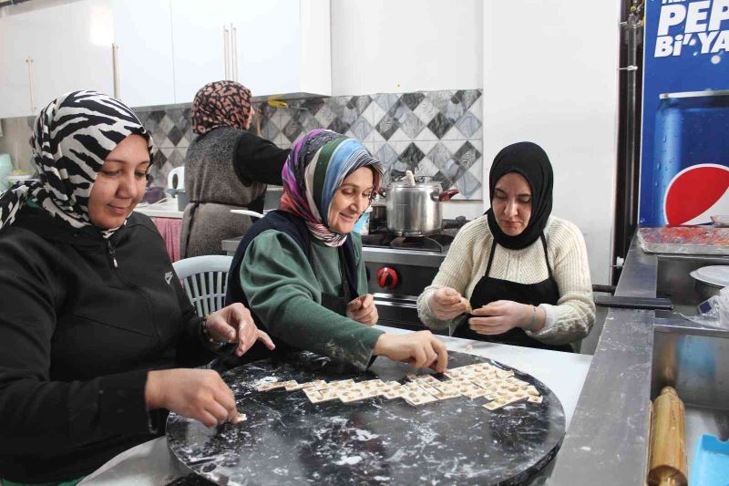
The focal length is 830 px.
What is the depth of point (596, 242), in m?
3.604
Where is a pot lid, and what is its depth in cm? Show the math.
Position in the image: (417, 184)
Edge pixels: (390, 183), (440, 185)
Size in pixels = √((440 - 390)² + (185 - 183)²) = 50 px
Physical size ≈ 20.7 cm
Depth = focal length × physical size / size in pixels = 830 × 20.7 / 50 = 343.6 cm
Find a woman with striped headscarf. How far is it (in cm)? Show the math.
Position in the image: (321, 260)
Edge pixels: (297, 143), (344, 360)
Size in pixels = √((344 - 297)² + (360 - 143)²) = 222 px
Physical size ≈ 59.6 cm
Depth = focal length × physical size / size in pixels = 830 × 59.6 / 222 = 222.8 cm
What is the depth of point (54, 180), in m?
1.852
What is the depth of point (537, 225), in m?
2.719
